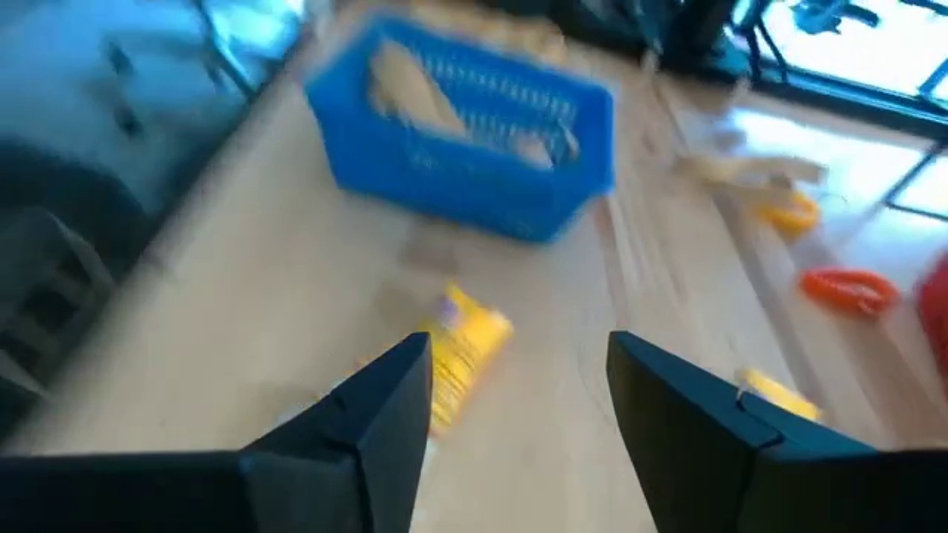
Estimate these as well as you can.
**Check whether the blue basket seen at 465,182 lies right of the TCP. True or false?**
False.

**What is the depth value of the blue basket seen at 465,182, in millimetres? No need to be exact. Spell it out.**
Two hundred forty millimetres.

**How far is the yellow packet seen at 468,330 from the end of the gripper fingers, in millimetres? No need to be exact. Spell it out.**
Eighty-seven millimetres.

**I'd like to know the vertical offset, gripper frame, from my fingers' line to the blue basket seen at 465,182. In millimetres, please. No need to be exact. Spell it out.**
Ten millimetres up.

